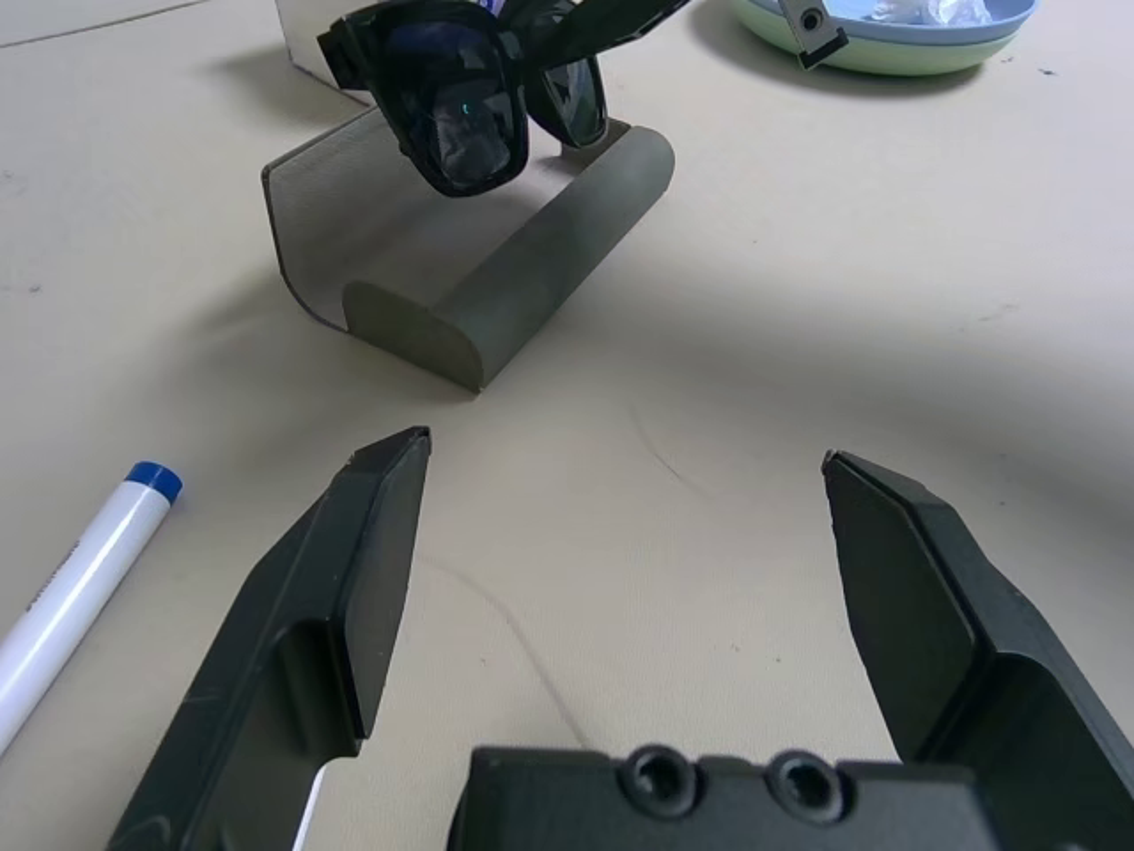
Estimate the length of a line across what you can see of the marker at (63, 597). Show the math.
True span ≈ 1.4 cm
Edges: (45, 585), (95, 619)
Span in the image = sqrt((95 - 45)^2 + (619 - 585)^2) = 60 px
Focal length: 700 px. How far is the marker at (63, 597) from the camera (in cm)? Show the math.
Depth = focal length * true span / span in the image = 700 * 1.4 / 60 = 16.3 cm
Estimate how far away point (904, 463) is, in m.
0.230
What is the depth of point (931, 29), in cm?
39.7
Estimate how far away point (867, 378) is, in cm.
25.6
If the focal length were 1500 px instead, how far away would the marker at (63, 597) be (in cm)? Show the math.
Depth = focal length * true span / span in the image = 1500 * 1.4 / 60 = 35.0 cm
